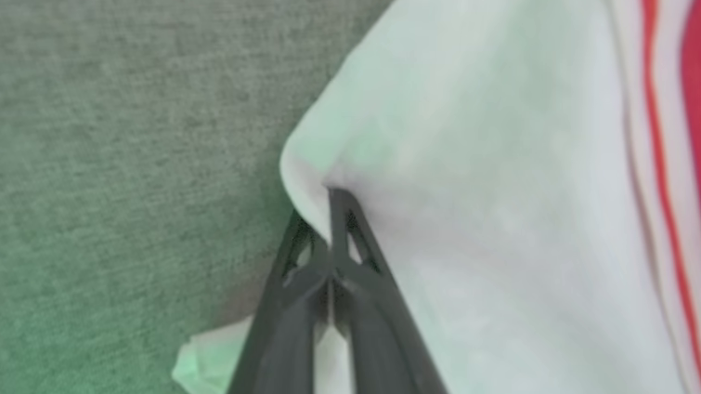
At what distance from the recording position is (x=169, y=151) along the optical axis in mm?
75

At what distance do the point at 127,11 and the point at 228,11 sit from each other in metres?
0.015

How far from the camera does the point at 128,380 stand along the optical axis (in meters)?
0.087

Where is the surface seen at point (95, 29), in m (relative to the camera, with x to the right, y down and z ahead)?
(-0.039, -0.025, 0.065)

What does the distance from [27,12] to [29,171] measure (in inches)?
0.98

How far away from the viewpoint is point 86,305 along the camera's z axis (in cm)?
8.0

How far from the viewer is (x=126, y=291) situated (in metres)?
0.081

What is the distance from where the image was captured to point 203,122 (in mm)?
76

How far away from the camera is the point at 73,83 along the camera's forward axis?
0.221 feet

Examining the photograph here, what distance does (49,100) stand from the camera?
6.8 centimetres

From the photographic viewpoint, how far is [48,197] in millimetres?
72

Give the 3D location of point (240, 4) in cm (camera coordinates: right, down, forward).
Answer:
(-1.8, -3.2, 7.1)

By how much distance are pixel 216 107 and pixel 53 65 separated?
0.026m

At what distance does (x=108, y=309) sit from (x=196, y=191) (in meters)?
0.026

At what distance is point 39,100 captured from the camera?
6.7cm

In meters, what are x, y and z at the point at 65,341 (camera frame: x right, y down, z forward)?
(-0.050, 0.026, 0.082)
